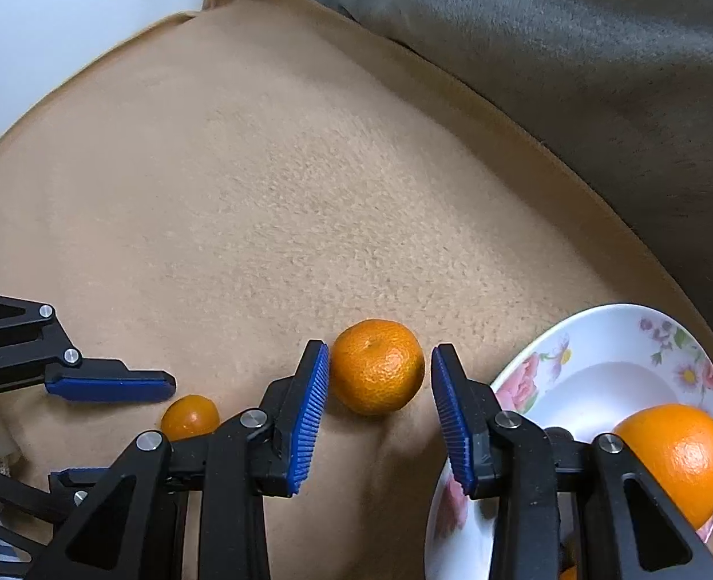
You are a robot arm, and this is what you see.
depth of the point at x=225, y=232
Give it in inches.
6.6

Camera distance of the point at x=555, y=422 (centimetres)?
12.2

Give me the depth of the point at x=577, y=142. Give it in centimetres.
13.9

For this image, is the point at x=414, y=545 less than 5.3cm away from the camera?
No.

